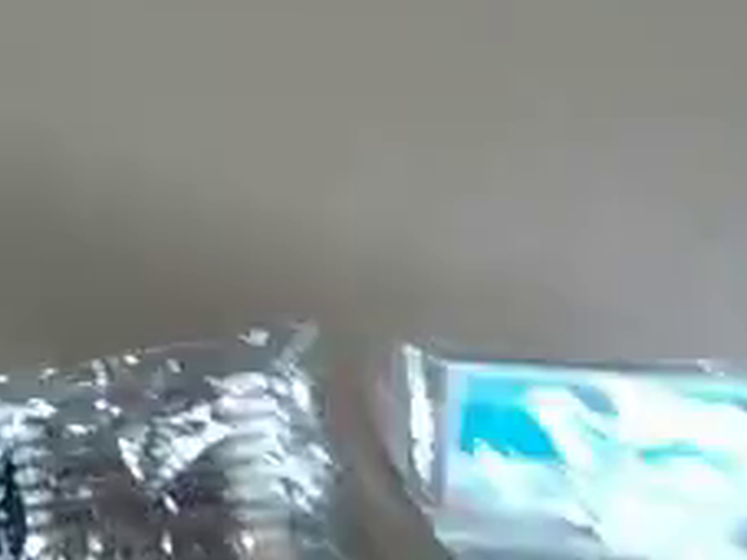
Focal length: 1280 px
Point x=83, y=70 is 0 mm above the work surface.
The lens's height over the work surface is 360 mm.
